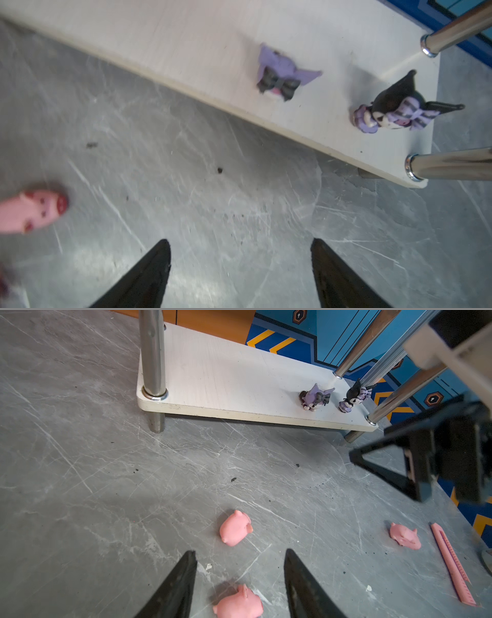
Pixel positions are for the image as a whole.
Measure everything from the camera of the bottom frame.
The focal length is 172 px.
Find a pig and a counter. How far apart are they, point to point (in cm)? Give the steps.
Pig: at (239, 603), depth: about 17.2 cm
Counter: at (80, 470), depth: about 20.8 cm
Offset across the image: about 22.9 cm
Depth offset = 20.8 - 17.2 = 3.6 cm
Straight-line distance = sqrt(offset across the image^2 + depth offset^2) = sqrt(22.9^2 + 3.6^2) = 23.2 cm
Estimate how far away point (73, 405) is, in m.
0.24
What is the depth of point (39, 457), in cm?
20.0
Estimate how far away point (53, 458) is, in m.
0.20
